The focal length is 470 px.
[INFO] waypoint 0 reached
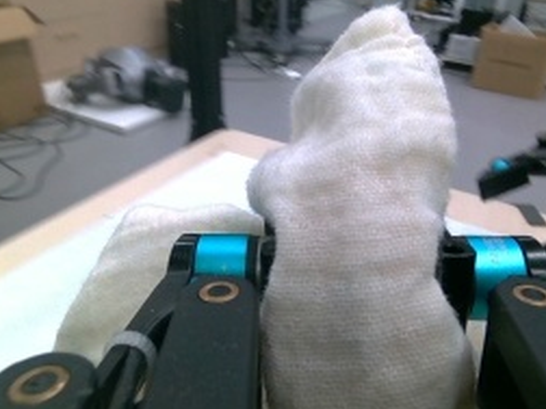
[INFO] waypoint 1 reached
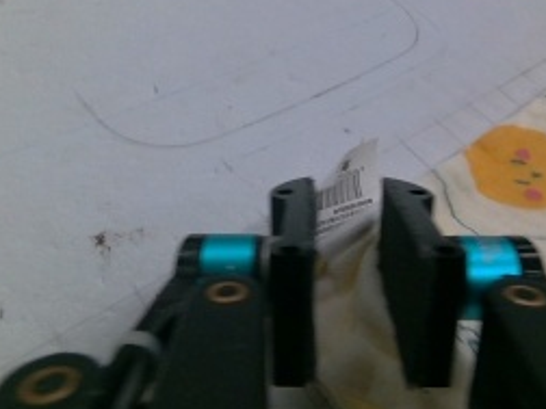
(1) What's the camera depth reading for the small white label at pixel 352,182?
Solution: 0.11 m
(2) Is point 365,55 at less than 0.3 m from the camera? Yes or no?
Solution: Yes
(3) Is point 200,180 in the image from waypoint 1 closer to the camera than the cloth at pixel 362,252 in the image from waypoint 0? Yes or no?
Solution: No
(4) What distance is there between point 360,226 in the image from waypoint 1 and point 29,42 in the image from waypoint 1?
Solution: 0.13 m
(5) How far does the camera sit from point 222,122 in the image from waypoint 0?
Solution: 1.50 m
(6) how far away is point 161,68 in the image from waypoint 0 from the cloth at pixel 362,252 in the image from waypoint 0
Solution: 2.54 m
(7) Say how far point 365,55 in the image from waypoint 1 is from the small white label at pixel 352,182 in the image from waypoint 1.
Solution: 0.10 m
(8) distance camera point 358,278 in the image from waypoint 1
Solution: 0.10 m
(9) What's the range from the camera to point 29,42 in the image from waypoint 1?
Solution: 0.16 m
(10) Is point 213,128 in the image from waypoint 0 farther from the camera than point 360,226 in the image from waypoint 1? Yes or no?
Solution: Yes
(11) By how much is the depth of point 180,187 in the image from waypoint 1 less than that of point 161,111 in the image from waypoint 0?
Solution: 2.21 m
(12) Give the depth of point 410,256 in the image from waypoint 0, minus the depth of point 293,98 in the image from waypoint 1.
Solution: -0.09 m
